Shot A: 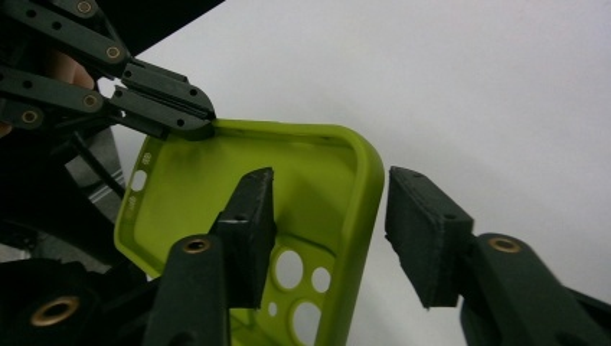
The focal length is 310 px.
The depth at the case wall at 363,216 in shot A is 3 inches.
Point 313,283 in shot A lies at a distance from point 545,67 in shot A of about 10 inches.
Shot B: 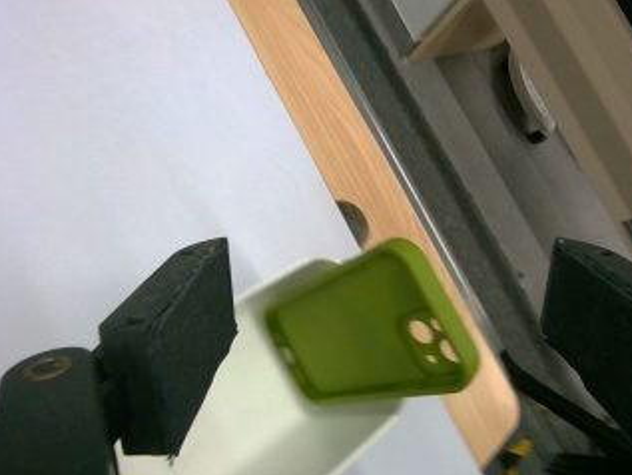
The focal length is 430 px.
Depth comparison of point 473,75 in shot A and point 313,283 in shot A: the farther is point 473,75 in shot A.
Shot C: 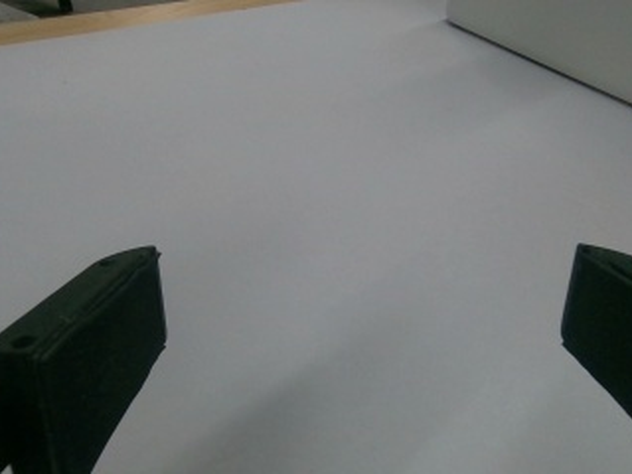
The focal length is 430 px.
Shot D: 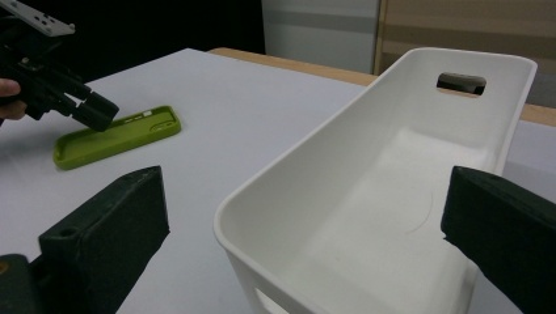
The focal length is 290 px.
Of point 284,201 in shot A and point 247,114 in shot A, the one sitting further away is point 247,114 in shot A.
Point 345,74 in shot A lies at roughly 12 inches from the camera.
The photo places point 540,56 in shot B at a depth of 46 inches.
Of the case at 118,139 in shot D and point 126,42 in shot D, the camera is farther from point 126,42 in shot D.
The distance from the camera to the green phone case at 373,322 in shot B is 9 inches.
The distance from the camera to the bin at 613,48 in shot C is 13 inches.
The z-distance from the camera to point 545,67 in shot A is 10 inches.
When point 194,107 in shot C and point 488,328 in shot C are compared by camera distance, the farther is point 194,107 in shot C.
